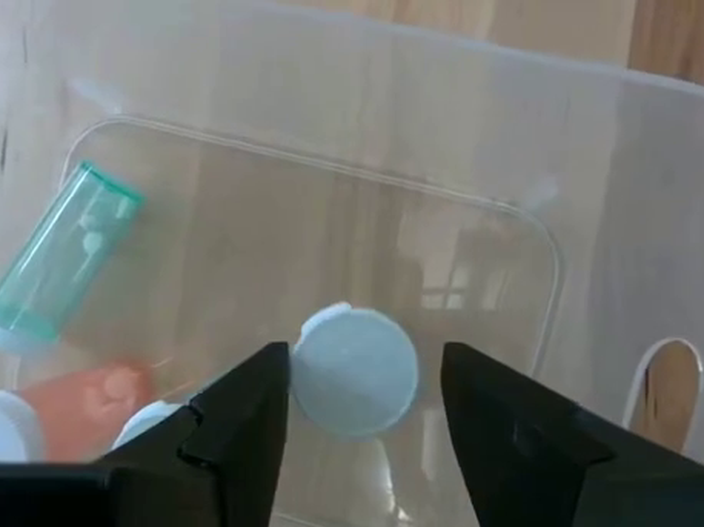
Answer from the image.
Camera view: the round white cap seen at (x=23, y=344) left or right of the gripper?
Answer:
left
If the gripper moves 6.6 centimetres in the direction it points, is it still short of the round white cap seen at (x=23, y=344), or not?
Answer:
no
